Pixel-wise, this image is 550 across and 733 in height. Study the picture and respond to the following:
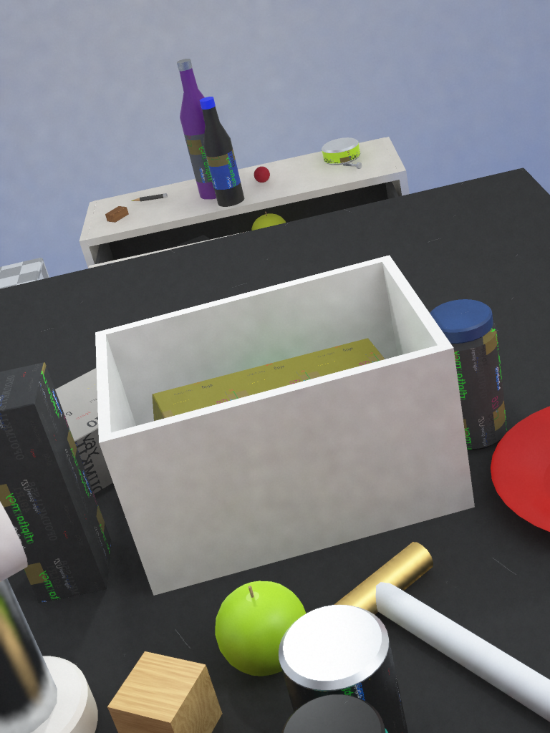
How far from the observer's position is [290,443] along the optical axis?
857 millimetres

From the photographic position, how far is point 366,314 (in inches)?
40.44

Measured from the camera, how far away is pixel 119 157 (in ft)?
10.38

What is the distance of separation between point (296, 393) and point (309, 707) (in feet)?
0.91

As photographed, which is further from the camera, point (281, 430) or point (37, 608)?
point (37, 608)

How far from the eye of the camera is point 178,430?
2.730 feet

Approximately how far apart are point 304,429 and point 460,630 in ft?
0.67

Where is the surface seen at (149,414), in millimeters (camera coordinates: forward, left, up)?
(1041, 128, -49)

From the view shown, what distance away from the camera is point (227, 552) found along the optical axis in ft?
2.96

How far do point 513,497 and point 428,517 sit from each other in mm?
78

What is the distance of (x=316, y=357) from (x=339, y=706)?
400mm

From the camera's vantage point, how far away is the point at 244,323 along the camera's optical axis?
1.01 metres

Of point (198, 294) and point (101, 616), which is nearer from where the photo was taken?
point (101, 616)

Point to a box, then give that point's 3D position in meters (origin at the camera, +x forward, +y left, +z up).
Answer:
[49,489], at (0.870, 0.193, -0.105)

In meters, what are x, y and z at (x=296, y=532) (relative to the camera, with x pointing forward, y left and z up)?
(0.903, -0.019, -0.147)

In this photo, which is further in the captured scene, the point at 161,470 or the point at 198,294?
the point at 198,294

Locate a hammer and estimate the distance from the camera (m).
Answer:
[445,630], 0.773 m

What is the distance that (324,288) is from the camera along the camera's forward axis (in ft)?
3.30

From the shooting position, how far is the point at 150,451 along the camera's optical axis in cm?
83.7
